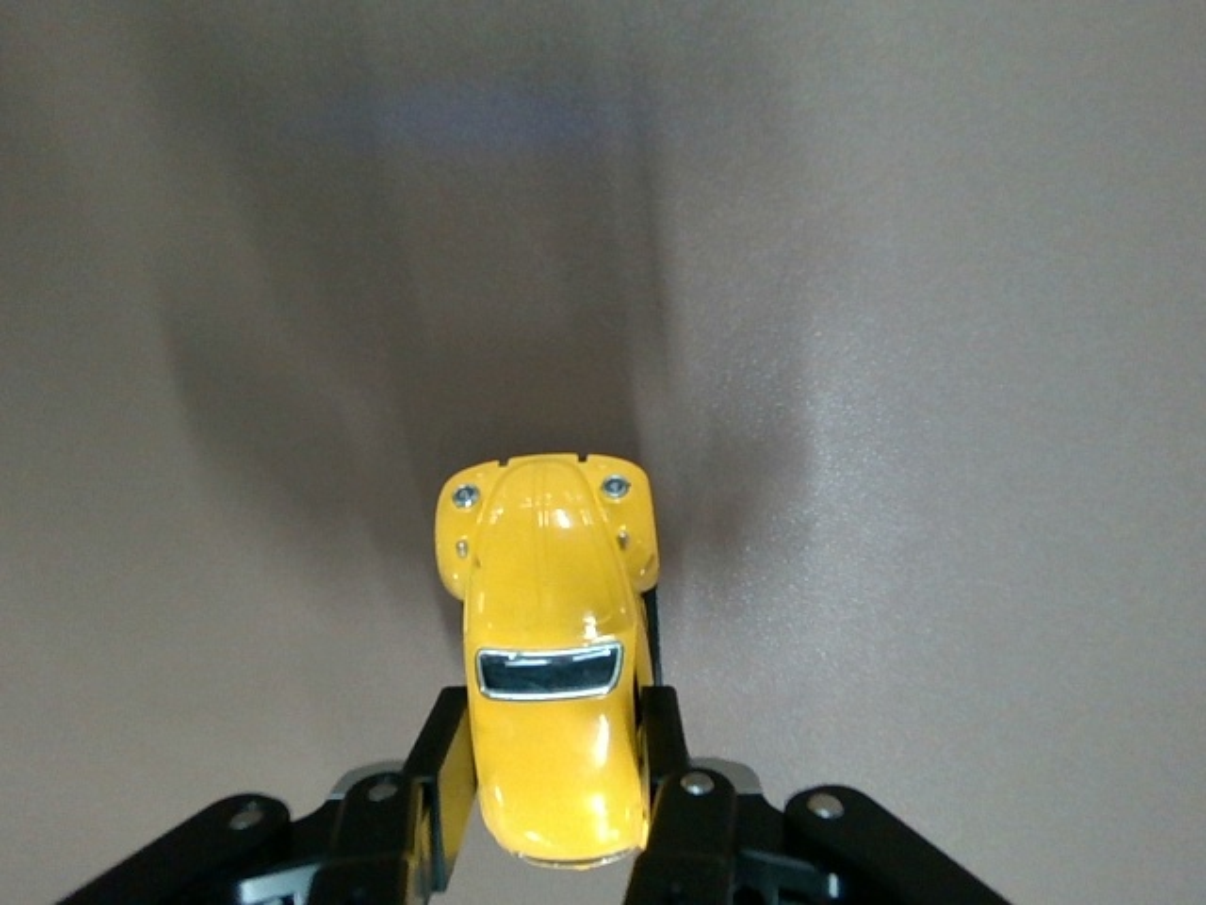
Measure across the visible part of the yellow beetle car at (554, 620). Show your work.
Physical span ≈ 8.1 cm
Endpoints: (536, 457), (582, 865)
Span in the image = sqrt((582 - 536)^2 + (865 - 457)^2) = 411 px
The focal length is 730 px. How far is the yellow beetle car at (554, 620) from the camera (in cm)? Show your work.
Distance from the camera = focal length * physical span / span in the image = 730 * 8.1 / 411 = 14.4 cm
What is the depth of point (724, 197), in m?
0.152
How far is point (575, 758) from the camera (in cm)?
13.7
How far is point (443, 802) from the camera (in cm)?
12.5
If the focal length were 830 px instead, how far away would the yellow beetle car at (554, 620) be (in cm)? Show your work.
Distance from the camera = focal length * physical span / span in the image = 830 * 8.1 / 411 = 16.4 cm
